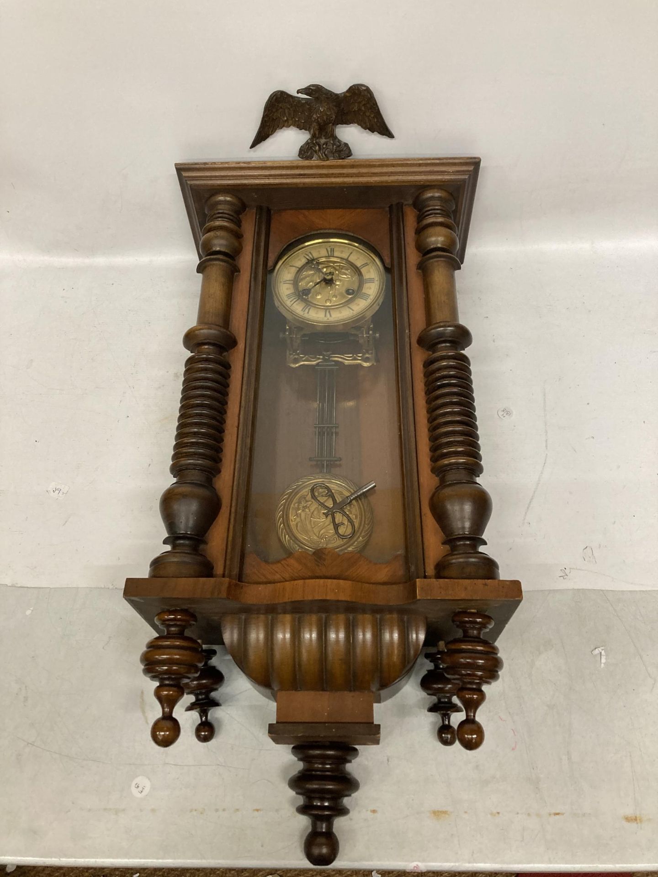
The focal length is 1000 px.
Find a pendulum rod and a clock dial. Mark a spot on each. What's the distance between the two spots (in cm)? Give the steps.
Pendulum rod: at (326, 416), depth ≈ 130.3 cm
Clock dial: at (329, 283), depth ≈ 140.4 cm
Gap in the image plane ≈ 18.9 cm
Depth gap = 140.4 - 130.3 = 10.1 cm
Straight-line distance = sqrt(gap in the image plane^2 + depth gap^2) = sqrt(18.9^2 + 10.1^2) = 21.4 cm
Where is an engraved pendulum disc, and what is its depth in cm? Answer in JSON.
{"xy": [314, 518], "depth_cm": 123.2}
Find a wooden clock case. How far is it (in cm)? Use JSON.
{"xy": [324, 589], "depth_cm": 113.8}
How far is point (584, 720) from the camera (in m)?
1.287
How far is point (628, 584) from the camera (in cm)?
136.0
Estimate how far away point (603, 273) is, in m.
1.617
